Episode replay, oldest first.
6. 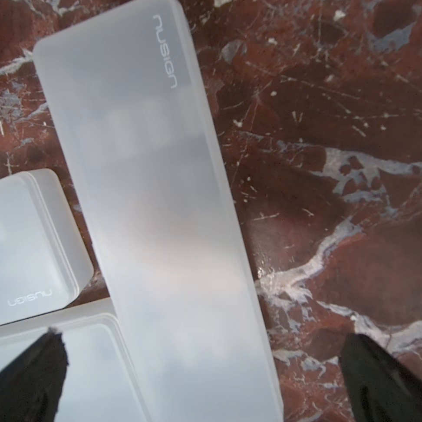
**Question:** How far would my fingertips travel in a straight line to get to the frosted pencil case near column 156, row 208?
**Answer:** 6.0 cm.

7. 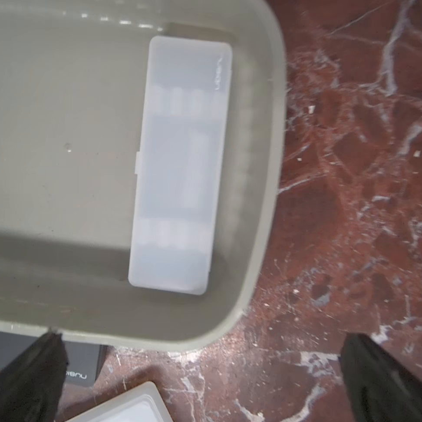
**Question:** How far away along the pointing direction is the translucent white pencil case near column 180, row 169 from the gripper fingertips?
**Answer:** 15.9 cm.

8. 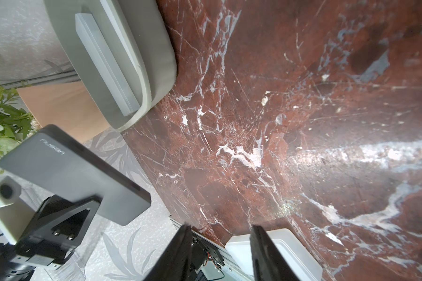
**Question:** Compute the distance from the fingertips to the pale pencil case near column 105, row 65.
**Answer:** 39.5 cm.

